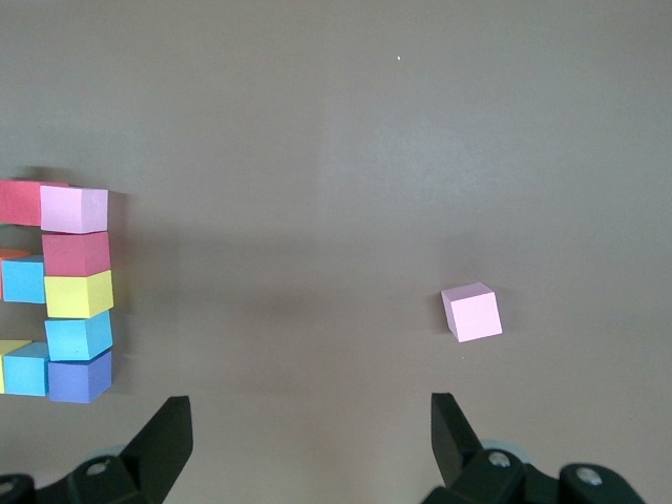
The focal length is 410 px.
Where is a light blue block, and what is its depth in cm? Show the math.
Position in the image: (76, 340)
Opposite edges: (77, 320), (83, 360)
Span in the image = sqrt((83 - 77)^2 + (360 - 320)^2) = 40 px
True span ≈ 6.1 cm
Distance from the camera = focal length * true span / span in the image = 410 * 6.1 / 40 = 62.5 cm
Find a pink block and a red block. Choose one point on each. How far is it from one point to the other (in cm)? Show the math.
Pink block: at (473, 314), depth ≈ 55.3 cm
Red block: at (70, 254), depth ≈ 56.1 cm
Offset across the image ≈ 56.2 cm
Depth offset = 56.1 - 55.3 = 0.8 cm
Total distance = sqrt(offset across the image^2 + depth offset^2) = sqrt(56.2^2 + 0.8^2) = 56.2 cm
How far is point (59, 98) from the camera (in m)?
0.594
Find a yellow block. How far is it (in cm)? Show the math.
Position in the image: (74, 296)
Opposite edges: (77, 277), (81, 317)
Span in the image = sqrt((81 - 77)^2 + (317 - 277)^2) = 40 px
True span ≈ 5.7 cm
Distance from the camera = focal length * true span / span in the image = 410 * 5.7 / 40 = 58.4 cm
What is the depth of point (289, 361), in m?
0.637
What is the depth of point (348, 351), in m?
0.631
